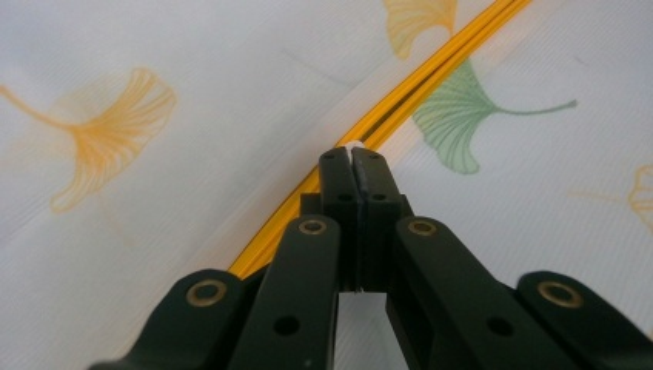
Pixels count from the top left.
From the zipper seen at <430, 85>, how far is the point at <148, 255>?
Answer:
11.7 cm.
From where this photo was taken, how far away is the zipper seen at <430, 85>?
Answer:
13.0 cm.
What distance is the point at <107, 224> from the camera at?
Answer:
10.8 cm.
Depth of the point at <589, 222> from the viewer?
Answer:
11.7 cm.
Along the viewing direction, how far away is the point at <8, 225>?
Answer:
10.5 cm.
